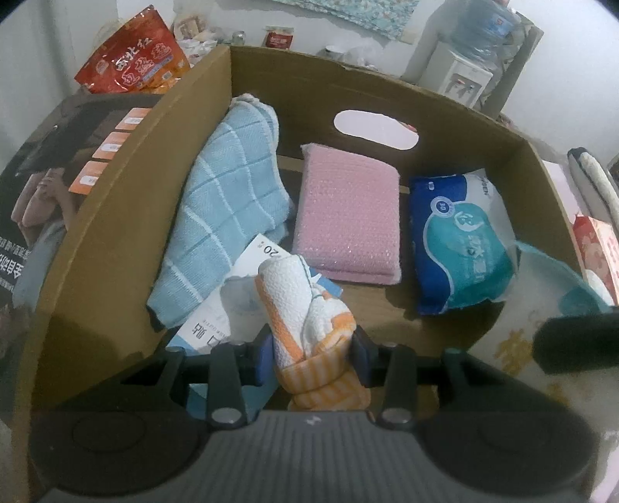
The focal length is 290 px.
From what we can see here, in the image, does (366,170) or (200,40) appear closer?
(366,170)

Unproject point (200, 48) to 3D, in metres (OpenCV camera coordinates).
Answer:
(-0.558, -1.078, 1.072)

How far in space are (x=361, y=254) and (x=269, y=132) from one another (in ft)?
0.383

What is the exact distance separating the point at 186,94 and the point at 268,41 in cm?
159.0

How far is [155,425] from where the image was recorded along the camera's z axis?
2.07 inches

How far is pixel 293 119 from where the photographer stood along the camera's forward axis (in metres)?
0.238

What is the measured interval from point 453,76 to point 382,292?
151.6cm

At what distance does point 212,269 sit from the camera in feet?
0.554

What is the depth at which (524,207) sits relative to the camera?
19.5cm

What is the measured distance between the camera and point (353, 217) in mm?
208

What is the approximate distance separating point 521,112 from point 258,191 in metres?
2.093

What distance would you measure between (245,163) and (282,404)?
166 mm

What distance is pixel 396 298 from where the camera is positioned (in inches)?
8.78

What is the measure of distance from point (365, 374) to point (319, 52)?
1736 millimetres

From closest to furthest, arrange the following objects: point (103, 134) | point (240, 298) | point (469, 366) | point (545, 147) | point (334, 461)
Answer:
point (334, 461) → point (469, 366) → point (240, 298) → point (103, 134) → point (545, 147)

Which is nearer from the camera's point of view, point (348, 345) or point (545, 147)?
point (348, 345)

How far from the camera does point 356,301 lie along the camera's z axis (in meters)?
0.217

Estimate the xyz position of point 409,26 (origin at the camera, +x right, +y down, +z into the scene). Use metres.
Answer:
(0.527, -1.286, 1.104)

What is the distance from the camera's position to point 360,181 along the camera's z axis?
219mm

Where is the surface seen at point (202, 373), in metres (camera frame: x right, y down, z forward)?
(-0.037, 0.037, 0.088)

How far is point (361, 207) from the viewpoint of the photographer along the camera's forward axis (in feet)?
0.693

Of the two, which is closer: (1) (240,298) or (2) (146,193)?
(2) (146,193)

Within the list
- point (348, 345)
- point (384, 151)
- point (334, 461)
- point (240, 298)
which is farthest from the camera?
point (384, 151)
